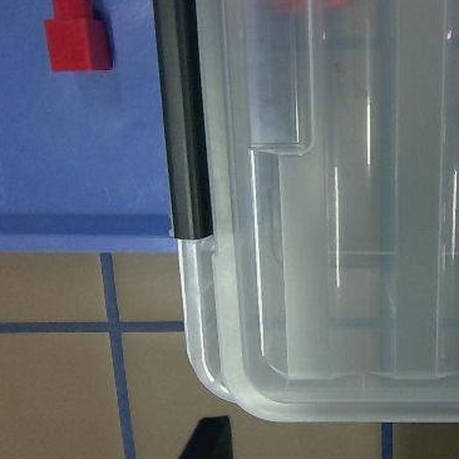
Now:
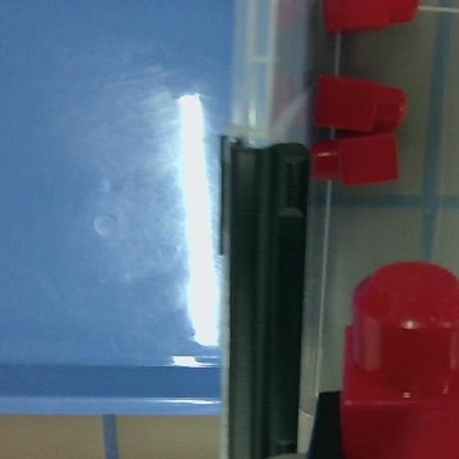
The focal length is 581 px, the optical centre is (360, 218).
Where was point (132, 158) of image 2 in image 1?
[113, 9]
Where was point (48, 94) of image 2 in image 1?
out of view
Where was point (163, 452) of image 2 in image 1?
[158, 304]
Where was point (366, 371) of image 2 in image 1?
moved
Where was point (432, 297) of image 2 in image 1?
moved
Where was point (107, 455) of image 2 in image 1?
[107, 308]
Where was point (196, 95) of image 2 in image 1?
out of view
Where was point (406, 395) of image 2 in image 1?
moved
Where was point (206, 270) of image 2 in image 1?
hidden
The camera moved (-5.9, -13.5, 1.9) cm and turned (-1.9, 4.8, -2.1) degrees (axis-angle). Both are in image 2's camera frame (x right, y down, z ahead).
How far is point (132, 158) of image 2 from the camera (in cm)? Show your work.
In image 1: (113, 9)
Lens distortion: small
Without the rotation = (113, 9) rotated by (1.9, -4.8, 2.1) degrees = (58, -32)
Disparity in y = -32 - 158 = -190 px
Pixels from centre = -32 - 218 = -250 px
Depth = (focal length * move down - pixels from centre * move ahead) / disparity = (581 * (-13.5) - (-250) * 1.9) / (-190) = (-7843.5 - (-475)) / (-190) = -7368.5 / (-190) = 38.8 cm
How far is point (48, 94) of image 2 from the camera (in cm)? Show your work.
In image 1: out of view, so can't triangulate
Depth by eye ≈ 37.2 cm
